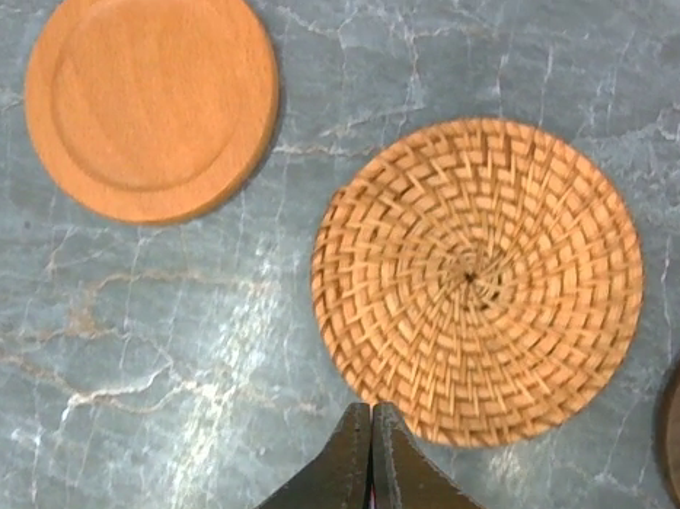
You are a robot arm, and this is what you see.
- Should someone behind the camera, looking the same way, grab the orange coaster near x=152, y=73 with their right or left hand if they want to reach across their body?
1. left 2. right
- 2. right
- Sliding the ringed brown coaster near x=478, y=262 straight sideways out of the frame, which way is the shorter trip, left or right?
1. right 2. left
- 1. right
